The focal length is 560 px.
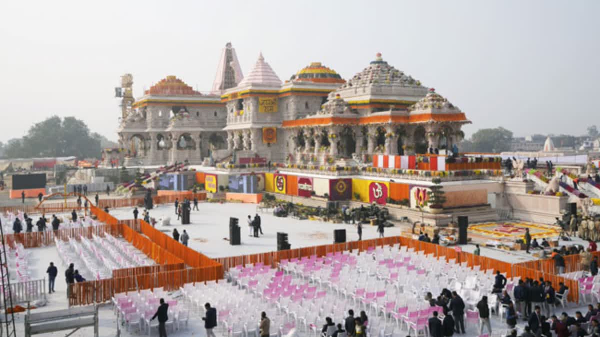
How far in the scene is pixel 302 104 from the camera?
210 ft

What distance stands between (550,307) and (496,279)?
6.14 feet

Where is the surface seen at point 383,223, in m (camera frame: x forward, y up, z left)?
(32.56, -3.24, -4.90)

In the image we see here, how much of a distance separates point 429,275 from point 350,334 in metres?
6.65

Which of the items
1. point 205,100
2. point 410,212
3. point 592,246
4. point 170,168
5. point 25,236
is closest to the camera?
point 592,246

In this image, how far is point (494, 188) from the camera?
3834 centimetres

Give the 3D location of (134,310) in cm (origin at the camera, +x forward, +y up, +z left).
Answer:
(1617, -412, 481)

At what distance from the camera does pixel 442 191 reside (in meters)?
35.2

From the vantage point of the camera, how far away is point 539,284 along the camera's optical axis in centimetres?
1678

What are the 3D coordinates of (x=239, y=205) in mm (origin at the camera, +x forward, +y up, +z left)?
(45188, -3043, 4888)

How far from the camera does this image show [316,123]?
55.2m

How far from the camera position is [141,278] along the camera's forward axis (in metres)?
18.8

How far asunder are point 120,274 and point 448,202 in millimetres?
22818

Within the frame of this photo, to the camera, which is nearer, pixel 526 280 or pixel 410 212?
pixel 526 280

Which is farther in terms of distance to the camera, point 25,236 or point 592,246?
point 25,236

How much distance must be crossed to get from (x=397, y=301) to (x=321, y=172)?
95.5ft

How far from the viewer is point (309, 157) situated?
58.7 meters

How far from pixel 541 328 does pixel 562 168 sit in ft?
119

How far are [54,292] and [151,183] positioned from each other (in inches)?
1448

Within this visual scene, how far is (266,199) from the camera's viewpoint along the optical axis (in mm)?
47000

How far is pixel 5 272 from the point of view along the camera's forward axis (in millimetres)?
22172

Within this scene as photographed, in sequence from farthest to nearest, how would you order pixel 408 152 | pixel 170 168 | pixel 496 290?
pixel 170 168 > pixel 408 152 > pixel 496 290

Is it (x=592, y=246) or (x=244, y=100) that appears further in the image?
(x=244, y=100)
